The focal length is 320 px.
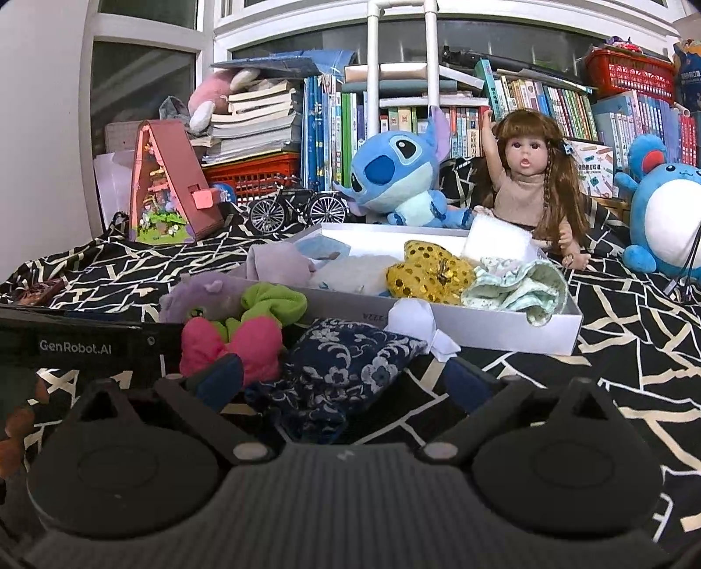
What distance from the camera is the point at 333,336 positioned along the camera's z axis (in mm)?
196

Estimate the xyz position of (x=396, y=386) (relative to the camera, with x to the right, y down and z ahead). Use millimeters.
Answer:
(31, 66, 193)

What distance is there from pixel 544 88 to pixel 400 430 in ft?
2.134

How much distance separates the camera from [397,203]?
48.0cm

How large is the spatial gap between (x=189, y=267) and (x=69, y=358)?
31.7cm

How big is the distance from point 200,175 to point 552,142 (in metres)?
0.633

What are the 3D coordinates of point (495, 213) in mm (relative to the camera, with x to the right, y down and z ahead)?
(236, -103, 470)

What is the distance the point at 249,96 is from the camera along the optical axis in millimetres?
588

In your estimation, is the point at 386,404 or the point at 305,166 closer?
the point at 386,404

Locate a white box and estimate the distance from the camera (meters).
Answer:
[504,332], 0.211 meters

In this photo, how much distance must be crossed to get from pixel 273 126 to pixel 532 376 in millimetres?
573

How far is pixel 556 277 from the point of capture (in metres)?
0.203

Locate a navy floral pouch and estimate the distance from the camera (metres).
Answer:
(351, 367), 0.170 metres

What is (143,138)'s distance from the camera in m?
0.486

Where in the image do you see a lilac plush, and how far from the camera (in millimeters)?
(197, 297), 216 millimeters

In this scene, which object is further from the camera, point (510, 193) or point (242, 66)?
point (242, 66)

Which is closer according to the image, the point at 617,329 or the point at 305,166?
the point at 617,329

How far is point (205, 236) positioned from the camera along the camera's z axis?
58.0 cm

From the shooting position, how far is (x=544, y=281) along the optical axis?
0.208 meters

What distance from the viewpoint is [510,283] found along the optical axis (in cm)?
21.9
